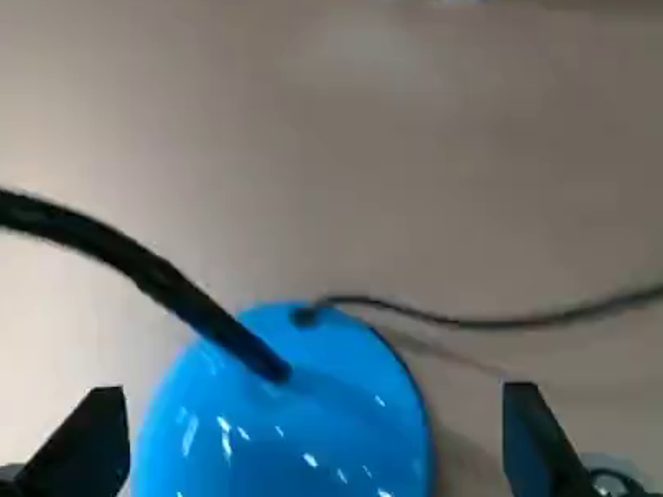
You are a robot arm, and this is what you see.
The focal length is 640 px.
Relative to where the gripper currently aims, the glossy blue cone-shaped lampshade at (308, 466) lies 1.1 centimeters to the left and 8.1 centimeters down.
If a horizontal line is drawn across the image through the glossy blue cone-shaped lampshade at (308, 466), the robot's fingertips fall above it.
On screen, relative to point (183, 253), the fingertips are lower.
